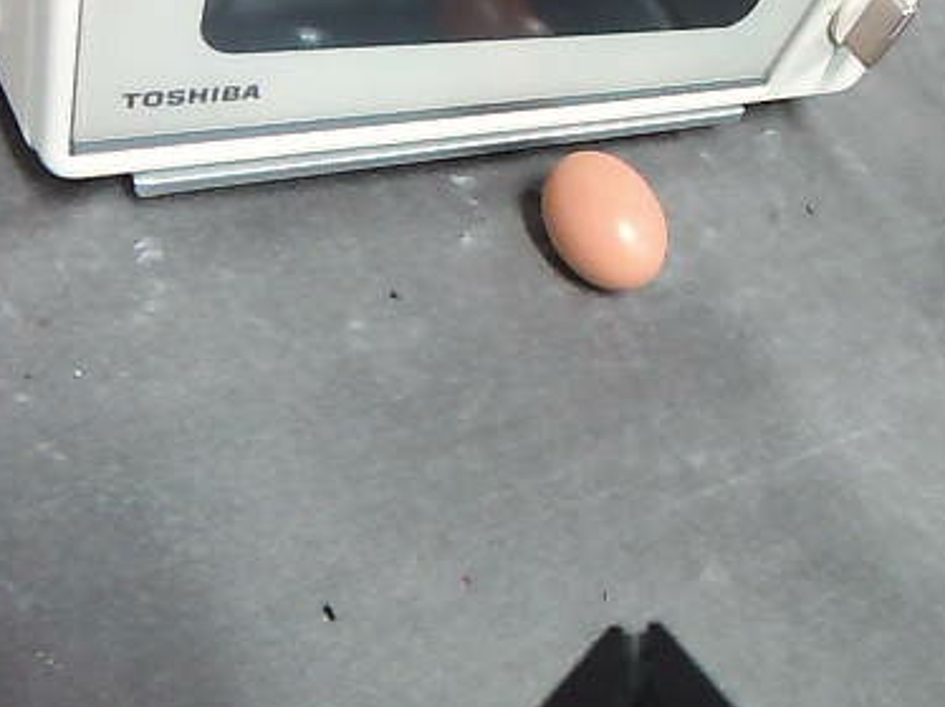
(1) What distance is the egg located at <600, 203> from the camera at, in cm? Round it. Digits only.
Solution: 43
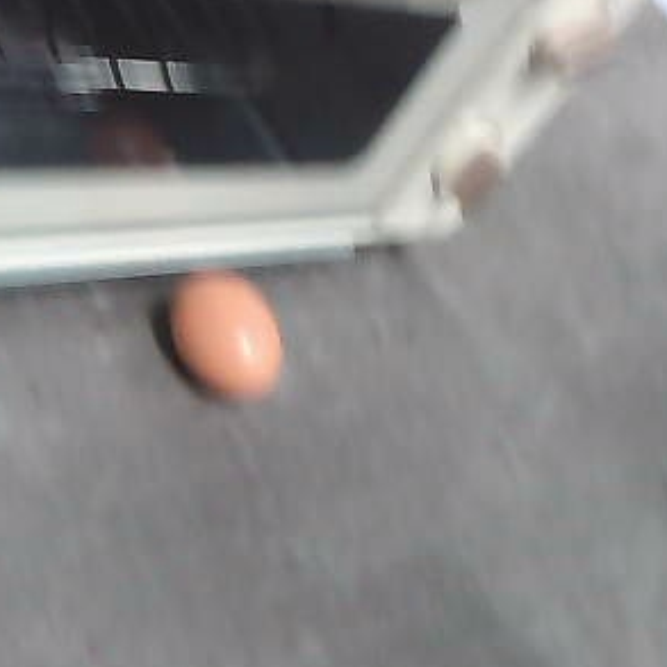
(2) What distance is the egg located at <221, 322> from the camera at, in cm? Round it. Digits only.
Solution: 43
